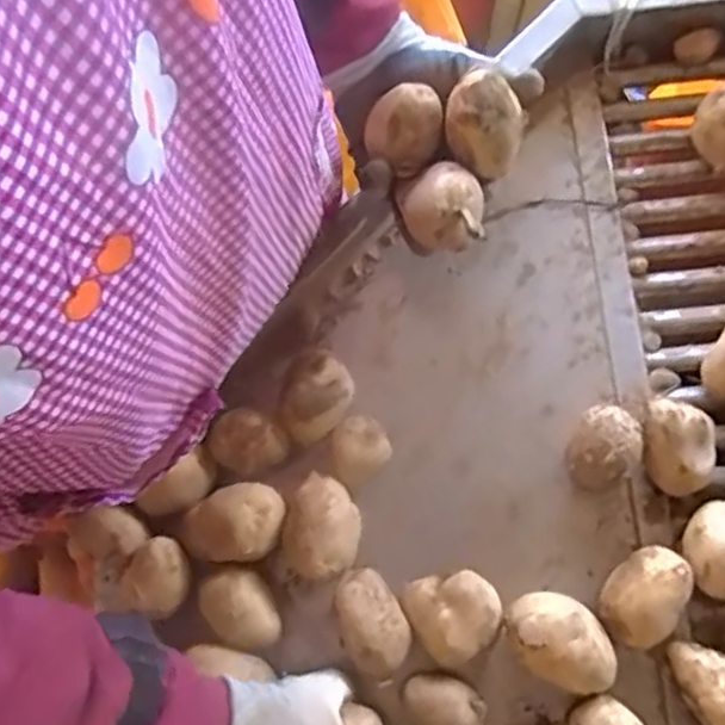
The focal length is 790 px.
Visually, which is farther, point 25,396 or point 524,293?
point 524,293

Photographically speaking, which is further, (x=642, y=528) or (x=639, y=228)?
(x=639, y=228)

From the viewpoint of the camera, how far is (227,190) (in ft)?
1.144

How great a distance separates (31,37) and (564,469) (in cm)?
48.5

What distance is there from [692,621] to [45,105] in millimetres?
532

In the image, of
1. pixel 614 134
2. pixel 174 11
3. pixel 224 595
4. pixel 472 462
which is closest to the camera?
pixel 174 11

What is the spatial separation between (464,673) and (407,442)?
0.578 feet

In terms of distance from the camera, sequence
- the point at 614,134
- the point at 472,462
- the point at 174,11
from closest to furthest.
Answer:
1. the point at 174,11
2. the point at 472,462
3. the point at 614,134

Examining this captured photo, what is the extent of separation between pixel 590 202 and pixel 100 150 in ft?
1.579

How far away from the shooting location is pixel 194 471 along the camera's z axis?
0.591 metres

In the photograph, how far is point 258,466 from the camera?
592mm

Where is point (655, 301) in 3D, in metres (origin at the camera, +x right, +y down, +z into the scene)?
(0.232, -0.049, 0.621)

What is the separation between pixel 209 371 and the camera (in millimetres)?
454

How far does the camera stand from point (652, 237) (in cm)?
63.3

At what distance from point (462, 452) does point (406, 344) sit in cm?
9.9

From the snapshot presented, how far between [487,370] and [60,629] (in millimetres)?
360

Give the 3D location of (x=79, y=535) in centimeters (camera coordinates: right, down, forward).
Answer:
(-21.1, 13.0, 59.1)

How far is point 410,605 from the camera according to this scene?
0.560 m

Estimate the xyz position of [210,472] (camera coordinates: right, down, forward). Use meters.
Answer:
(-0.114, 0.083, 0.594)

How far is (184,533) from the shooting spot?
58.5 cm

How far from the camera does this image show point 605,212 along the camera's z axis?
639mm

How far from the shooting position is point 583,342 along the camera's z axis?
0.619 meters
